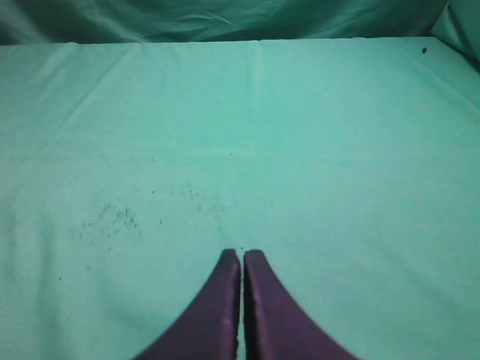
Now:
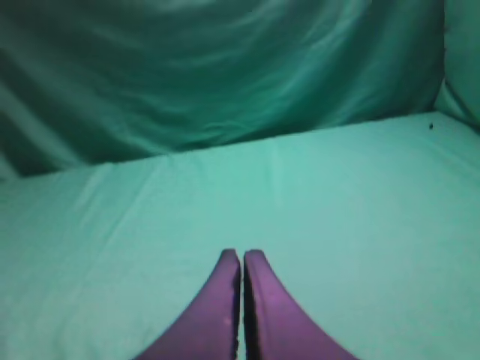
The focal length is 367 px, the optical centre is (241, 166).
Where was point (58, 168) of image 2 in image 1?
[16, 40]
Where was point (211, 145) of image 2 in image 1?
[190, 40]
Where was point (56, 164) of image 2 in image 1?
[14, 36]
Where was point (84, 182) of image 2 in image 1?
[43, 59]
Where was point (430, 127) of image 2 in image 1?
[424, 51]
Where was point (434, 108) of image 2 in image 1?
[431, 33]
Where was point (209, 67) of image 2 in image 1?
out of view
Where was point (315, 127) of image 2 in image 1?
[304, 36]
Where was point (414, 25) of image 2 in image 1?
out of view
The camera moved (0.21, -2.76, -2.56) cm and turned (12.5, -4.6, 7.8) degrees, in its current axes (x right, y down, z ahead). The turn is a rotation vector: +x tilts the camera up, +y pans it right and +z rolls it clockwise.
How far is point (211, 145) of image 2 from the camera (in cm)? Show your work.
In image 1: (190, 40)
Lens distortion: small
With the camera's turn undone = (190, 40) rotated by (-12.5, 4.6, -7.8) degrees = (211, 131)
Parallax in y = 131 − 145 = -14 px
Pixels from centre = 131 − 166 = -35 px
Depth = (focal length × move down − pixels from centre × move ahead) / parallax = (367 × (-2.76) − (-35) × (-2.56)) / (-14) = (-1012.92 − 89.6) / (-14) = -1102.52 / (-14) = 78.8 cm
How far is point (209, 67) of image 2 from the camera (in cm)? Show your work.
In image 1: out of view, so can't triangulate
Depth by eye ≈ 69.7 cm
